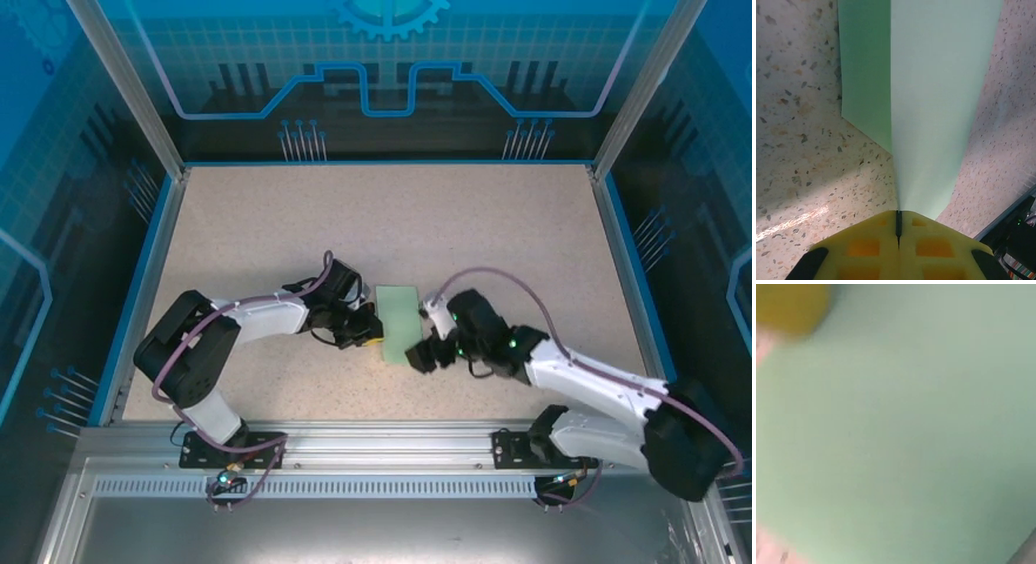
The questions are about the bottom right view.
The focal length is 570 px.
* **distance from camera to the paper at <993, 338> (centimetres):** 18.9
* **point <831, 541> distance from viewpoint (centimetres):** 18.8
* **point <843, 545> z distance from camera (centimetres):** 18.7
